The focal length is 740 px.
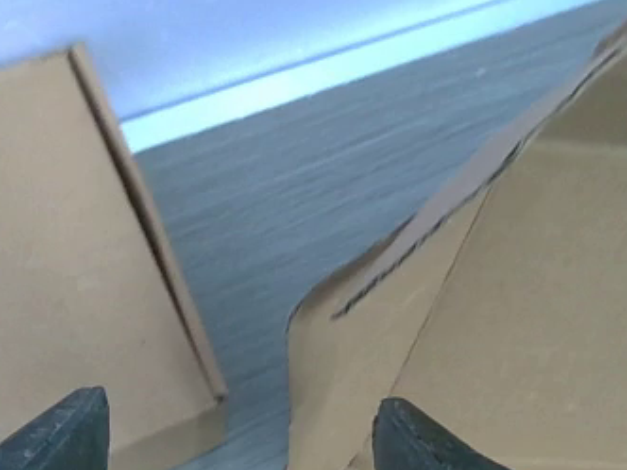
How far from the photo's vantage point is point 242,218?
1.290ft

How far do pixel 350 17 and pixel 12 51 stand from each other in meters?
0.19

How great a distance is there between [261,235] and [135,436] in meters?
0.14

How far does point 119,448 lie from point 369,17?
28.8cm

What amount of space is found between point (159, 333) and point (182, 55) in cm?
16.3

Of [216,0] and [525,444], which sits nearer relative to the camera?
[525,444]

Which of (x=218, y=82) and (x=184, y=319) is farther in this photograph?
(x=218, y=82)

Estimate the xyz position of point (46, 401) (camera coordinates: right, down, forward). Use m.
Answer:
(-0.106, 0.066, 0.281)

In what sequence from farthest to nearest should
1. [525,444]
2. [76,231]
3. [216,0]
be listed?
[216,0], [76,231], [525,444]

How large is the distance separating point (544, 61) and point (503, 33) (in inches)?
1.18

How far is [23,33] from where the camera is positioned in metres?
0.33

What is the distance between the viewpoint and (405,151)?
0.43 metres

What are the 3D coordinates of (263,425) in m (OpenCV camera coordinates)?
(-0.025, 0.093, 0.353)

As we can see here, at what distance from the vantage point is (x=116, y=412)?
0.28 m

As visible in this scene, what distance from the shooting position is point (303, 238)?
395 millimetres

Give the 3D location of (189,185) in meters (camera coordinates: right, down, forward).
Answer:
(-0.066, -0.026, 0.395)

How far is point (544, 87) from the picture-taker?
1.512ft

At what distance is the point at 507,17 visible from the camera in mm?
478

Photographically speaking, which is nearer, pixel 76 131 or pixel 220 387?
pixel 220 387

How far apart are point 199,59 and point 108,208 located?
12.3 cm

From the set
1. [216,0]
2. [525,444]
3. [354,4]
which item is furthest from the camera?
[354,4]

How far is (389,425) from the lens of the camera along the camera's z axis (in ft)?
0.43

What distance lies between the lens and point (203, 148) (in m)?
0.40
